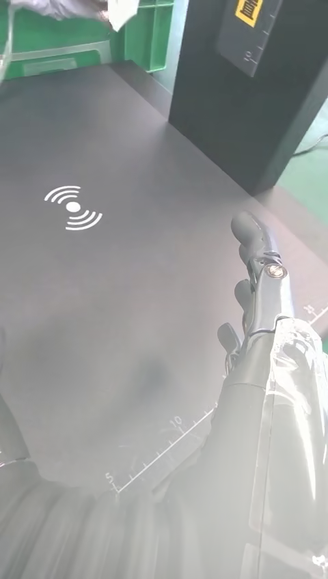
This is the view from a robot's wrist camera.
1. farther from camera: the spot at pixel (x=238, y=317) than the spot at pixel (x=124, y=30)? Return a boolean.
False
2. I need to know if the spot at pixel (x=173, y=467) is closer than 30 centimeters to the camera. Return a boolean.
True
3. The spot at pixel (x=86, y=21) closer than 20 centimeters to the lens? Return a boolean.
False
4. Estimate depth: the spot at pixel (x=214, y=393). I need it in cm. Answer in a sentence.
The spot at pixel (x=214, y=393) sits about 21.0 centimeters away.
